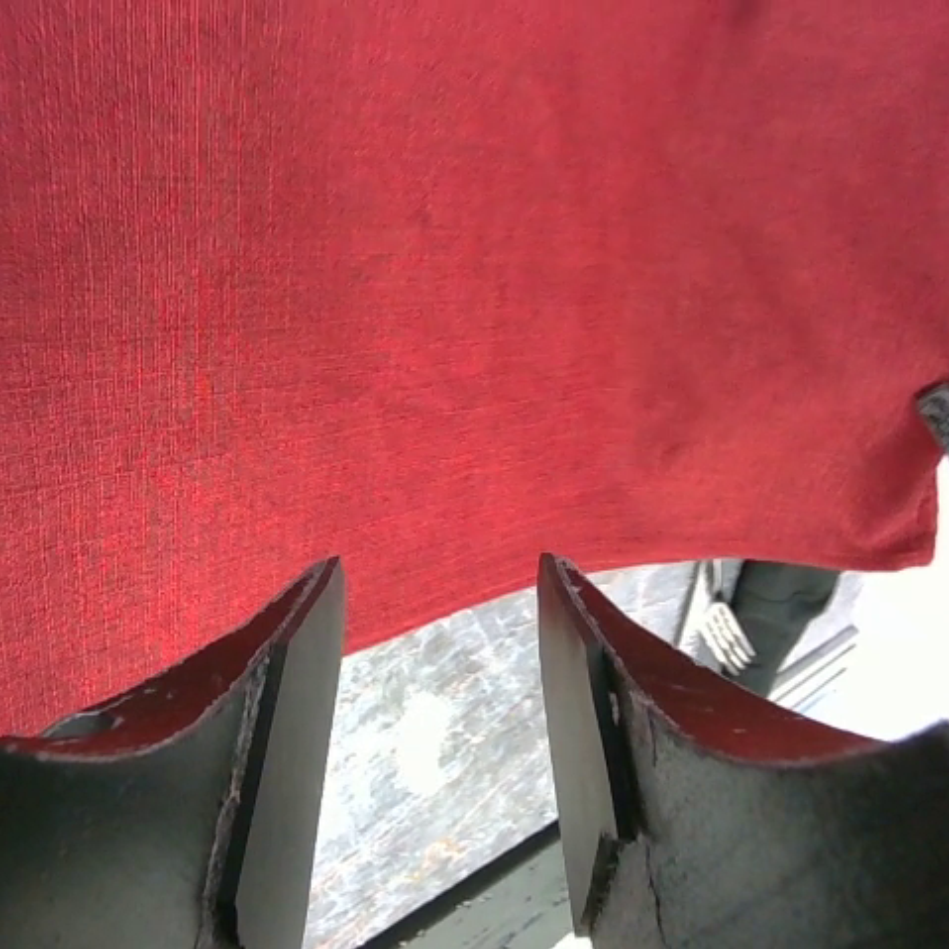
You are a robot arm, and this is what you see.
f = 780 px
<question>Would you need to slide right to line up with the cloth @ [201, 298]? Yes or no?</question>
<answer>no</answer>
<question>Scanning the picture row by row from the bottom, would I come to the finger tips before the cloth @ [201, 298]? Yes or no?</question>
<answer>yes</answer>
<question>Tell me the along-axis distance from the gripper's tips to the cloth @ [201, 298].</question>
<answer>approximately 7.9 centimetres</answer>
